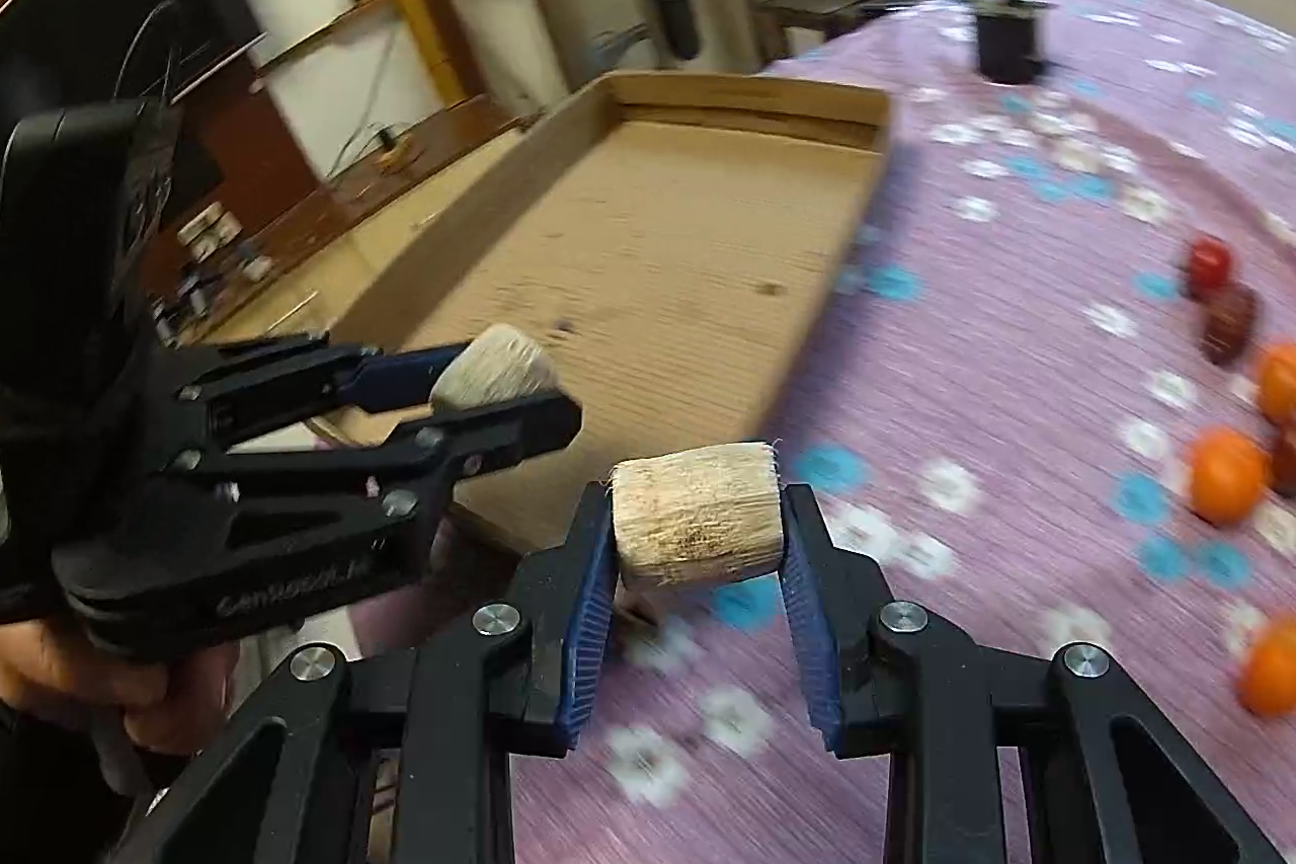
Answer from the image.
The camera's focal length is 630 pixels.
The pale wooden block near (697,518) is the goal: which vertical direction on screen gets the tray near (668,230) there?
down
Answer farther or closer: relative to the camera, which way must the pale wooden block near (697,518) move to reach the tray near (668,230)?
farther
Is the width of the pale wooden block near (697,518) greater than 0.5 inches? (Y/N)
Y
